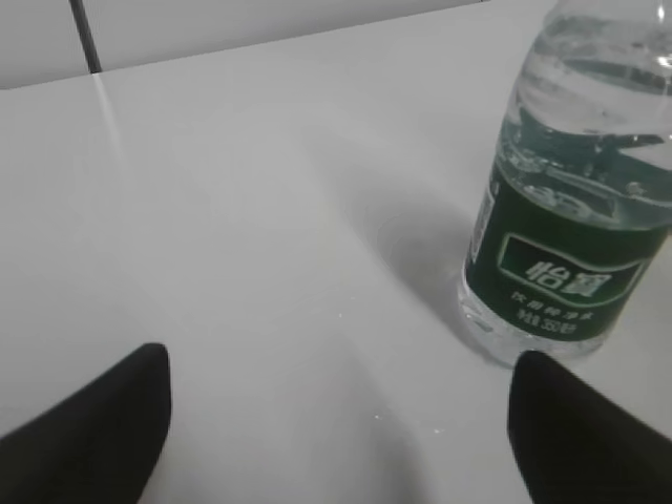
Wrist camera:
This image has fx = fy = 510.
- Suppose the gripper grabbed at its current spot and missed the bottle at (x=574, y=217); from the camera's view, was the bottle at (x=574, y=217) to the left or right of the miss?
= right
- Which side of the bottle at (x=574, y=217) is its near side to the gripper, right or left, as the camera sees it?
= left
